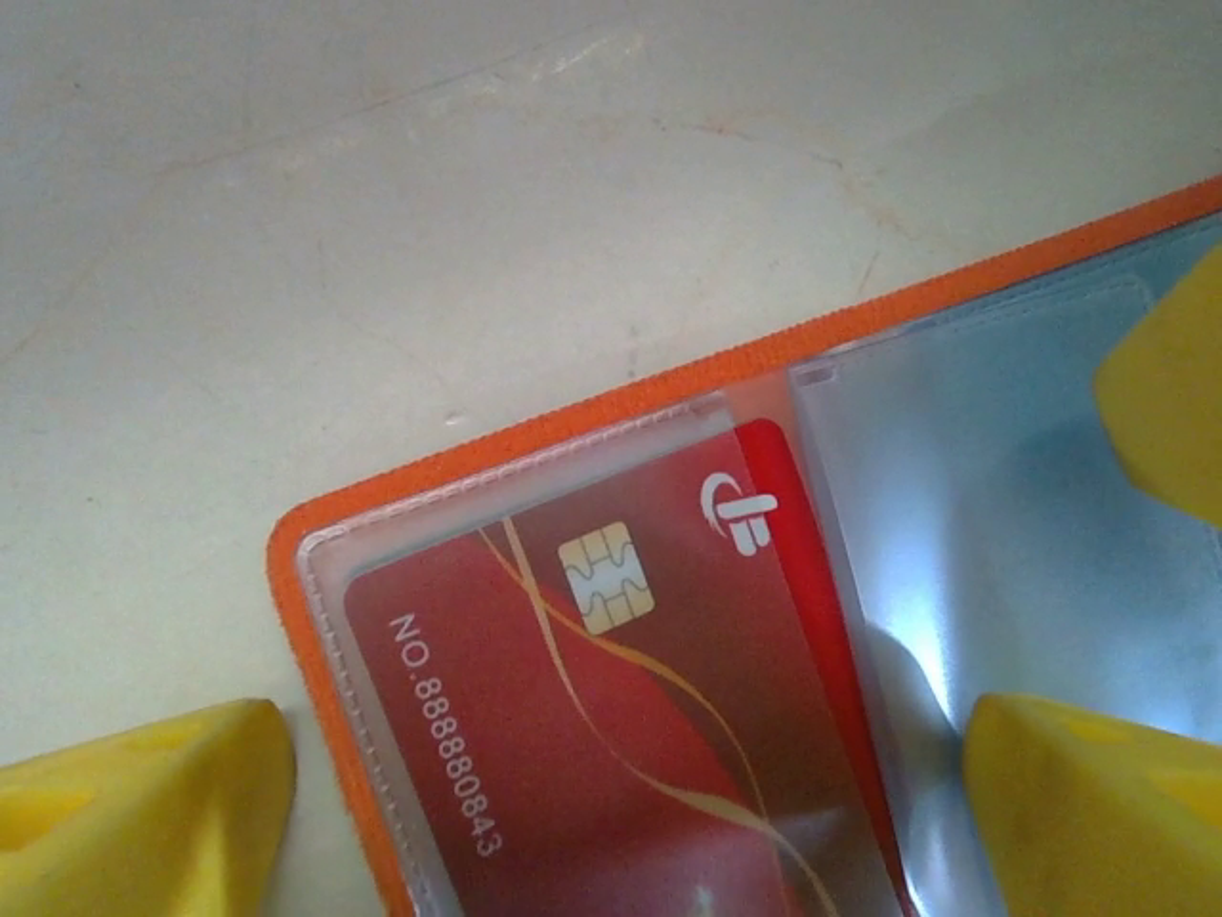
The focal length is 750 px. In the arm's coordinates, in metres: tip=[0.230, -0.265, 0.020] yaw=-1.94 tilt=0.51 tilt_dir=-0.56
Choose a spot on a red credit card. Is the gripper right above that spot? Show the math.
Red credit card: pixel (592, 667)
Spot straight below the gripper: (624, 736)
Error right in the image ≈ -0.005 m
Error up in the image ≈ 0.010 m
Image right, in the arm's axes = (cos(yaw), sin(yaw)) = (cos(-1.94), sin(-1.94)) = (-0.361, -0.933)
Image up, in the arm's axes = (-sin(yaw), cos(yaw)) = (0.933, -0.361)
Move = error right × image right + error up × image up = -0.005 × (-0.361, -0.933) + 0.010 × (0.933, -0.361) = (0.011, 0.001) m
Target = tip + move = (0.230, -0.265) + (0.011, 0.001) = (0.241, -0.264) m
Distance to move = √(0.011² + 0.001²) = 0.011 m
Lined up (within 0.02 m)? 0.011 < 0.02, so yes
